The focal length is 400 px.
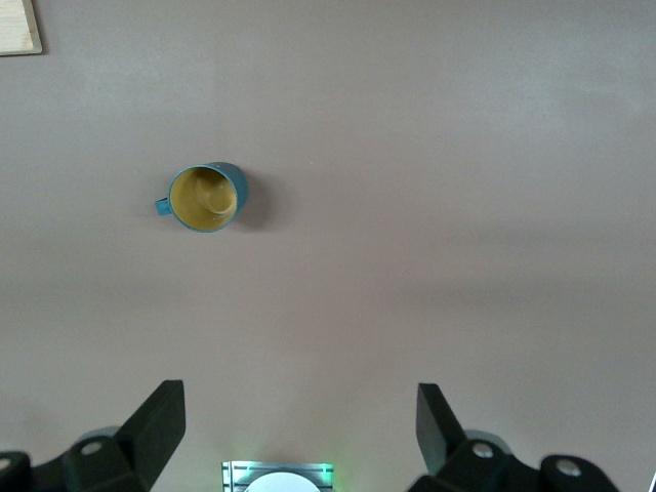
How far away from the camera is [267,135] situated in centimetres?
54.1

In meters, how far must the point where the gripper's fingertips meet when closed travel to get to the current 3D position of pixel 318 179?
0.424

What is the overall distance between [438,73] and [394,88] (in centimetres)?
6.0

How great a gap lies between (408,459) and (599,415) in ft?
1.087

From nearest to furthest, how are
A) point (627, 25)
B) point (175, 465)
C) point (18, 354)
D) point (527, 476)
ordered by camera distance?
point (527, 476) → point (627, 25) → point (18, 354) → point (175, 465)

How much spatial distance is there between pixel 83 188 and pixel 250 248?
251 mm

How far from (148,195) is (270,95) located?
0.224 m

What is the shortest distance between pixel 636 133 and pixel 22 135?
0.844 metres

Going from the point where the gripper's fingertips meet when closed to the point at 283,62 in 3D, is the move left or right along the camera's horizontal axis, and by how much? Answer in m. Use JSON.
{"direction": "left", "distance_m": 0.051}

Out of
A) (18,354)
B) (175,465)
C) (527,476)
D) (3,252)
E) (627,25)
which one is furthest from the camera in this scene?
(175,465)

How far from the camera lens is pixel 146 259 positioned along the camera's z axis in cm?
59.2

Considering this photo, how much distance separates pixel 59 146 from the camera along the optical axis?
545mm

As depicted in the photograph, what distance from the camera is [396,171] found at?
0.554 meters

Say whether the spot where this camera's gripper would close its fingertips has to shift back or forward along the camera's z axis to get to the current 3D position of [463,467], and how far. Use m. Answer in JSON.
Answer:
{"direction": "back", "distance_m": 0.066}

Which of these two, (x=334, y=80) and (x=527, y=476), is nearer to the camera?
(x=527, y=476)

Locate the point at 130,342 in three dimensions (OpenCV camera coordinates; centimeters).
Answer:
(-31.9, 15.2, 63.0)

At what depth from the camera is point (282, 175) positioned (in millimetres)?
557

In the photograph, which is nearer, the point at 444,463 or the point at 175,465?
the point at 444,463

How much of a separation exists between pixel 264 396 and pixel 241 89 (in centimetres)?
47.5

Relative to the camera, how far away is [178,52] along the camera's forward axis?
1.679ft

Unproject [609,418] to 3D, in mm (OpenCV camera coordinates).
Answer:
(474, 291, 668)

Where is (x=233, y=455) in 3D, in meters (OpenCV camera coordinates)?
(-0.171, 0.365, 0.691)

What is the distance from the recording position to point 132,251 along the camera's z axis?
0.588 meters

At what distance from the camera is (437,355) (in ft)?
2.080

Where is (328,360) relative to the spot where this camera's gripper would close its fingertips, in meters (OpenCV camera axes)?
(0.008, 0.121, 0.473)

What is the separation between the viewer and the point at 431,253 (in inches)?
23.12
